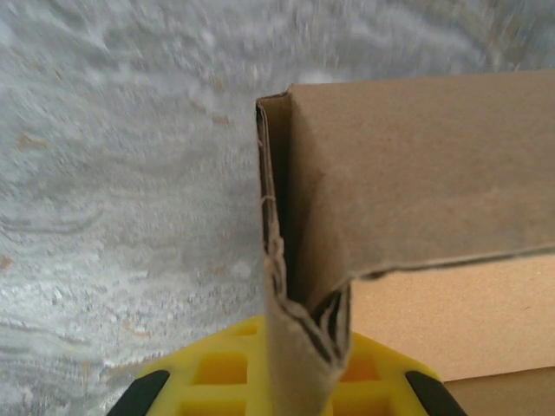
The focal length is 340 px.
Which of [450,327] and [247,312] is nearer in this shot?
[450,327]

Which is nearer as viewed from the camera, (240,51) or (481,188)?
(481,188)

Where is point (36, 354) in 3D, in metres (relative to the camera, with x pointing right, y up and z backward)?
(-0.125, -0.074, -0.172)

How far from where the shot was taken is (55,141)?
0.173m

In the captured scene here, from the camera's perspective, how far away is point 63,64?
173mm

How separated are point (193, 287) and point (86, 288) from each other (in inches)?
2.16

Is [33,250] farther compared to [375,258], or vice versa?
[33,250]

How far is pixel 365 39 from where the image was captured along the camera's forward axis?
0.196m

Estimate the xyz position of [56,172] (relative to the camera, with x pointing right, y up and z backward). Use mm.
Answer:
(-115, 19, -173)

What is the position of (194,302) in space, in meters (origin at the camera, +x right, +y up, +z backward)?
(-0.047, -0.051, -0.183)

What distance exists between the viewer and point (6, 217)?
0.170m

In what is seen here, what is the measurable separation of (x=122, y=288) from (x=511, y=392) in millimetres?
205

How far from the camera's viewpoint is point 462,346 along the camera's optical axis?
14.9 centimetres

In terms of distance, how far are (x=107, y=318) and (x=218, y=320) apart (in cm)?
5.8

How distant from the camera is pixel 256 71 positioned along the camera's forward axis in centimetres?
18.7

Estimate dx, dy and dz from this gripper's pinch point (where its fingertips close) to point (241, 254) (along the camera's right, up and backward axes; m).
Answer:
(-0.023, 0.010, -0.094)

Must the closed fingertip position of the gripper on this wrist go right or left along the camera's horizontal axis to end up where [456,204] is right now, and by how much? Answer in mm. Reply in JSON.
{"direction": "right", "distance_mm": 30}

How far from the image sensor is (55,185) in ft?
0.567

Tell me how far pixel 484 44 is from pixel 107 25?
21.8 centimetres

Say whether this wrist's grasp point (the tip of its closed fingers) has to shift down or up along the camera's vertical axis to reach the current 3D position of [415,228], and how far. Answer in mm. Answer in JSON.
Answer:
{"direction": "up", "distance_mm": 32}

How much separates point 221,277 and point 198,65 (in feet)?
0.380

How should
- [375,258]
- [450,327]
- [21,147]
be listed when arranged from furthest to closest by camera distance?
1. [21,147]
2. [450,327]
3. [375,258]

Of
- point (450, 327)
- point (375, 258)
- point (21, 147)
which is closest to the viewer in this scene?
point (375, 258)

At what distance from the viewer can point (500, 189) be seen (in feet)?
0.206

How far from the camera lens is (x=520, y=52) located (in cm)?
21.1

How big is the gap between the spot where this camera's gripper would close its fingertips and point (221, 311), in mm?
101

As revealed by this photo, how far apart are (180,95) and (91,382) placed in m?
0.158
